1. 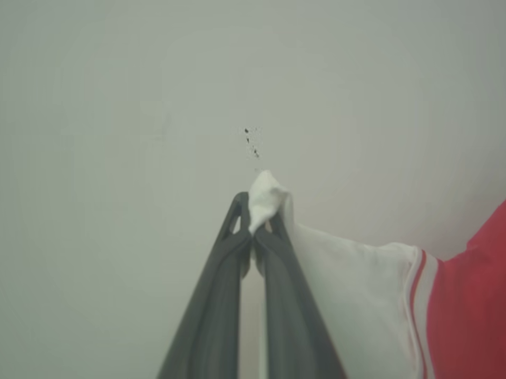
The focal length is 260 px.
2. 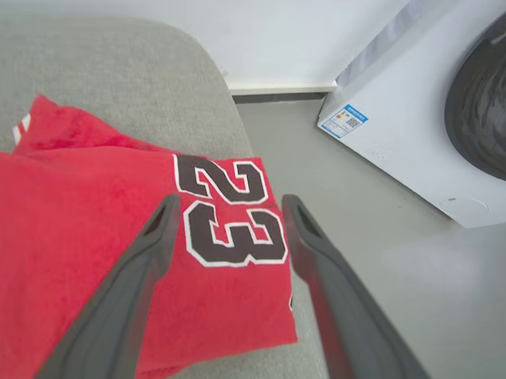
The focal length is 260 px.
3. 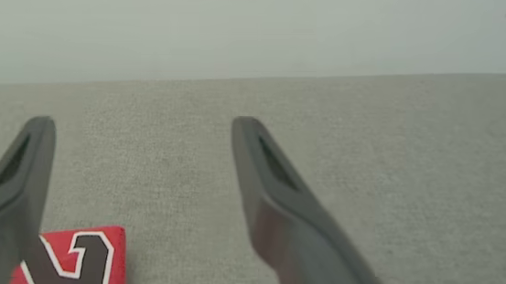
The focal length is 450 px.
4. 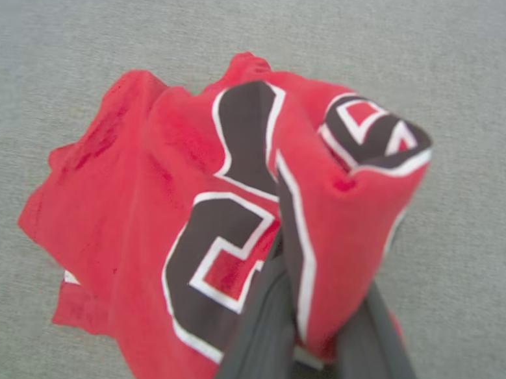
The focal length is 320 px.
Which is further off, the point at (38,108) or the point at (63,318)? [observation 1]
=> point at (38,108)
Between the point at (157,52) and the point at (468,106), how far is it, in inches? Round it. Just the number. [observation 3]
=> 15
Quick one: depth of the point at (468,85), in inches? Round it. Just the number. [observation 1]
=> 15
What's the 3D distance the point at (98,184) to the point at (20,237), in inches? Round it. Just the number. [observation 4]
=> 3
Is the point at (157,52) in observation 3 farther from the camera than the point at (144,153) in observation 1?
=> yes
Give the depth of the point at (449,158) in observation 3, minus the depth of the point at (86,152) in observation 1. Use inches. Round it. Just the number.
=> 3
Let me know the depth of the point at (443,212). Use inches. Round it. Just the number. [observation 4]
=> 8
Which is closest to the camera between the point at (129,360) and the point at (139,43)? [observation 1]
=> point at (129,360)
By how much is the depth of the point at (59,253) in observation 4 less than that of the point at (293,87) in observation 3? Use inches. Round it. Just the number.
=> 11
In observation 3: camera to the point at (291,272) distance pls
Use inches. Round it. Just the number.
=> 3
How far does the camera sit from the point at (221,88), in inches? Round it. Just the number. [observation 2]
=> 11
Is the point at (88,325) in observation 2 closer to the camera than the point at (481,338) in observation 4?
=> yes
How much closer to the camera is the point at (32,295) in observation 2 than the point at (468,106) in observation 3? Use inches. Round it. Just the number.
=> 13
